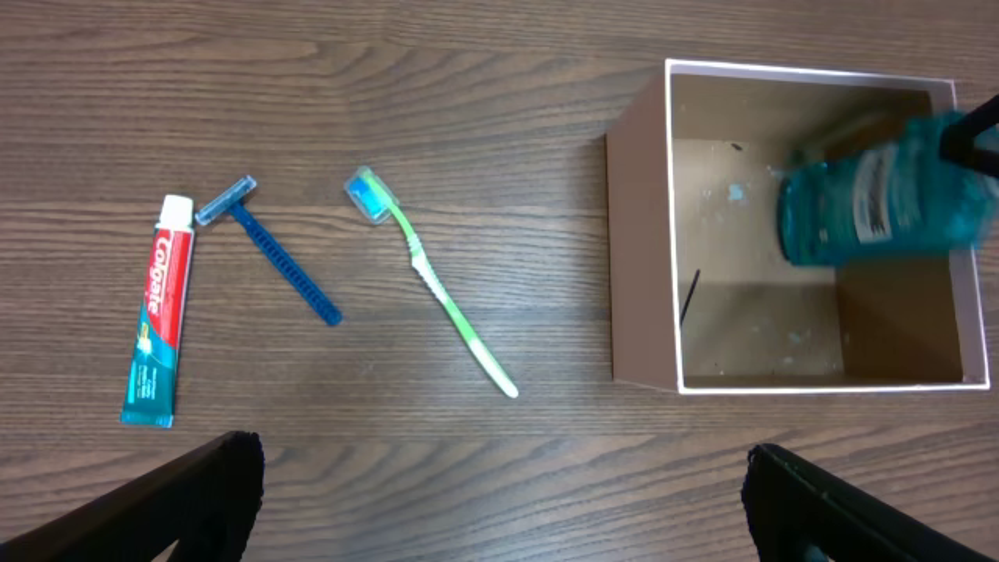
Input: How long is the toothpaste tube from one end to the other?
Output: 144 mm
